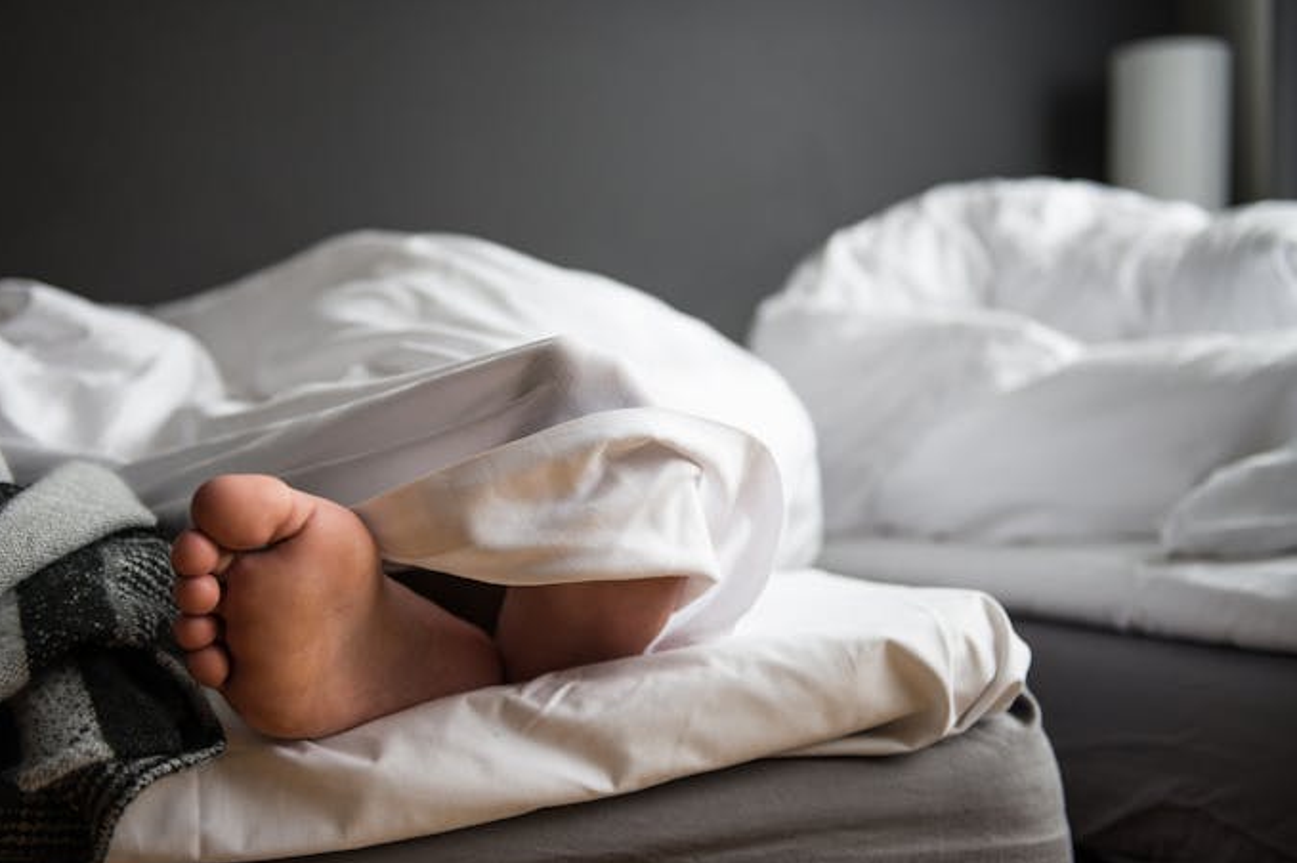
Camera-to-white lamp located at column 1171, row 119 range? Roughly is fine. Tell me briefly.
I'd say 2.4 m.
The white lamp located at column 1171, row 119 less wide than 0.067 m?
no
